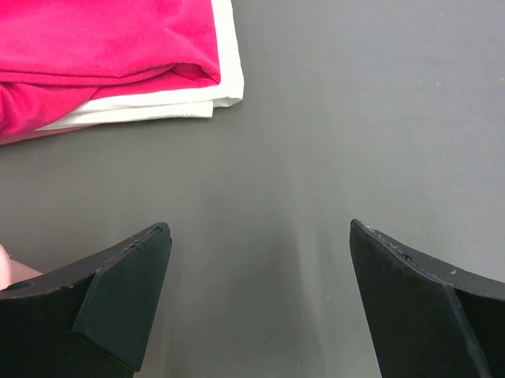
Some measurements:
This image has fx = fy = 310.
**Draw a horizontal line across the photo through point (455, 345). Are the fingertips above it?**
Yes.

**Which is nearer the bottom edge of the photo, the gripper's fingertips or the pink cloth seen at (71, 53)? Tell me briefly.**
The gripper's fingertips are nearer the bottom of the photo than the pink cloth seen at (71, 53).

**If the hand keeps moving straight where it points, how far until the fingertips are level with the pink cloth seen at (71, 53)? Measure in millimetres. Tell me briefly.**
Still 108 mm.

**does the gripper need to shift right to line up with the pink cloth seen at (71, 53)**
No.

